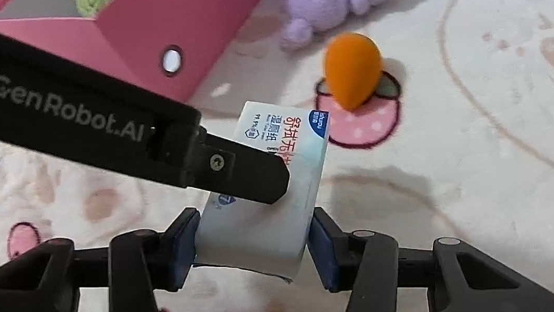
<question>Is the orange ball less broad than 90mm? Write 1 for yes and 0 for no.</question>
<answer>1</answer>
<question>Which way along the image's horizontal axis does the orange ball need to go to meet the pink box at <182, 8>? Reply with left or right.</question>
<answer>Left.</answer>
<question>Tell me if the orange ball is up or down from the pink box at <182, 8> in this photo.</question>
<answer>Down.</answer>
